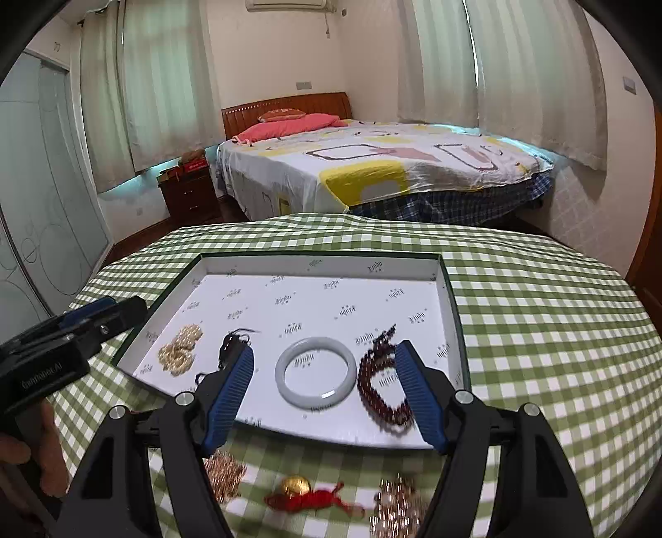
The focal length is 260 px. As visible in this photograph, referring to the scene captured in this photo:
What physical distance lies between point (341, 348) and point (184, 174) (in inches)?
83.36

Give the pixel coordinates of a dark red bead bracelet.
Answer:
(382, 387)

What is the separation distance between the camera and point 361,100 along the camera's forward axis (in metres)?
2.147

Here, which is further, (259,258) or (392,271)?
(259,258)

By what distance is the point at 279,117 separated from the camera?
1.827m

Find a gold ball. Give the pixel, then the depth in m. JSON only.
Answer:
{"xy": [296, 484], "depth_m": 0.132}

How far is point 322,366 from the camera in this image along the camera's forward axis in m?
0.216

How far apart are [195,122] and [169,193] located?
2.394ft

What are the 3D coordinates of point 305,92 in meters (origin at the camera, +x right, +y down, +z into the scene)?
(-0.179, -2.024, 2.127)

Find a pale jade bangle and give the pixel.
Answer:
(315,372)

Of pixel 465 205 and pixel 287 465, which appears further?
pixel 465 205

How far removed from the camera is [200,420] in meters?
0.066

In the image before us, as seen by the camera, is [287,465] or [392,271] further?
[392,271]

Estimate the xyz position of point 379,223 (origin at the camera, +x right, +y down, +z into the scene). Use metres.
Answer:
(0.109, -0.117, 0.472)

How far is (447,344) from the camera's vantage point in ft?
0.684

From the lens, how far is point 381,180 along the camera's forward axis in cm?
52.5

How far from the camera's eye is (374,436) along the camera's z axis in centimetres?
15.9

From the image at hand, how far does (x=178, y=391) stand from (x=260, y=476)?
119mm

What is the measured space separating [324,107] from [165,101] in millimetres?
1635

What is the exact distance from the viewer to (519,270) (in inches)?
10.94
